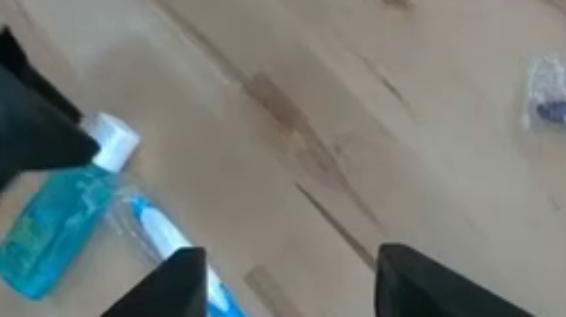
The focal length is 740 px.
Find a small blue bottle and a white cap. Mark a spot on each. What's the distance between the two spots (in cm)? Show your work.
Small blue bottle: at (48, 234), depth ≈ 33.7 cm
White cap: at (114, 134), depth ≈ 33.8 cm
Offset across the image ≈ 5.4 cm
Depth offset = 33.8 − 33.7 = 0.1 cm
Straight-line distance = √(offset across the image² + depth offset²) = √(5.4² + 0.1²) = 5.4 cm
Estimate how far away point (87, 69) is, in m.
0.37
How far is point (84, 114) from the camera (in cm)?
36.5
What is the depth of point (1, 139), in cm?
19.4
